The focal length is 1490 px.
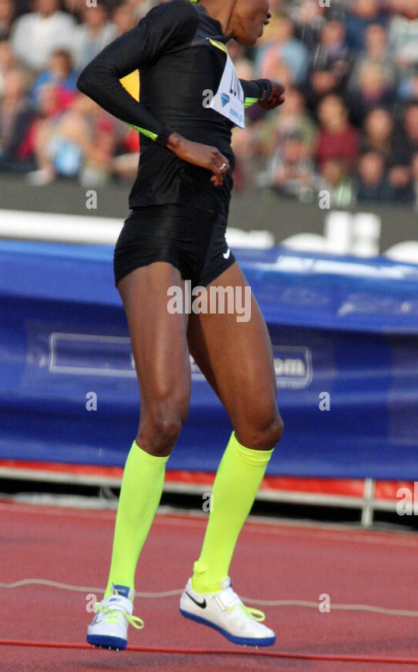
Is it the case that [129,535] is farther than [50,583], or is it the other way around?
[50,583]

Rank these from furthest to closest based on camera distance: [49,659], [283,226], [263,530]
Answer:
[283,226]
[263,530]
[49,659]

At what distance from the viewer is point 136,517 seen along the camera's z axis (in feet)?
15.0

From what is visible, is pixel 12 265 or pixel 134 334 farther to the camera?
pixel 12 265

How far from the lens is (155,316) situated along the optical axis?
4453mm

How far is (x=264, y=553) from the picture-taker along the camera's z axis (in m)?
7.31

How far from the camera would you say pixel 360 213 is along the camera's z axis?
34.1ft

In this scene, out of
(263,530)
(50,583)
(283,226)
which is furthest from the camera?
(283,226)

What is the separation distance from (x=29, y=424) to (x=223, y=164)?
4298 millimetres

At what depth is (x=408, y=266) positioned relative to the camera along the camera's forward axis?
8.59m

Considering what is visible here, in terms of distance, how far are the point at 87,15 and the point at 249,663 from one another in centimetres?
889

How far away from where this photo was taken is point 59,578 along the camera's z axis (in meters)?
6.07

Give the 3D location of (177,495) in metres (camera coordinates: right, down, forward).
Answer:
(-0.19, 0.96, 8.98)

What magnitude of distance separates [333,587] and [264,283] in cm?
238

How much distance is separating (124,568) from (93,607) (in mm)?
741

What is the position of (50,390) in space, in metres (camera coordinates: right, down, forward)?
(-0.90, 0.31, 8.44)

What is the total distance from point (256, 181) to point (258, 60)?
5.20 feet

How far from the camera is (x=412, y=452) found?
8.41 metres

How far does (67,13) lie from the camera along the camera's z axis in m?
12.8

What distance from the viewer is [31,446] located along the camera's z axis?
8.49 meters

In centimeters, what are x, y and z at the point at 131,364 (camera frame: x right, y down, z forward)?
(-43, 16, 834)

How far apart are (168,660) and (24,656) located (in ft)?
1.47
